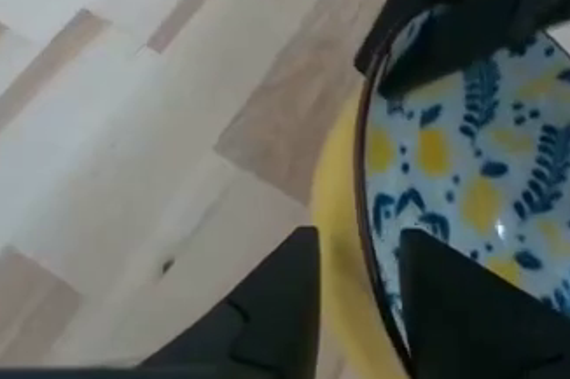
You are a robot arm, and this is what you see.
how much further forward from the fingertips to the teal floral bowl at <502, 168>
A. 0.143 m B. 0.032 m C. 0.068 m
C. 0.068 m
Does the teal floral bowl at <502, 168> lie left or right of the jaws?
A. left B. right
B. right
